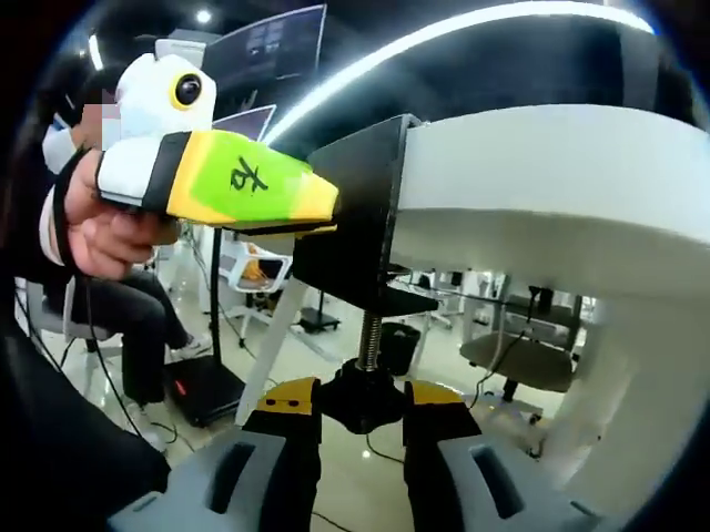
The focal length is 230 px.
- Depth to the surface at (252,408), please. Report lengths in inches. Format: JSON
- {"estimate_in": 24.9}
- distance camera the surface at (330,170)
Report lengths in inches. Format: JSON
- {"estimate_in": 2.9}
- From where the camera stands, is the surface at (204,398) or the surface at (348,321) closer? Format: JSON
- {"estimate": "surface at (204,398)"}
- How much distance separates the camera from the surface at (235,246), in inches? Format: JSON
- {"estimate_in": 51.2}
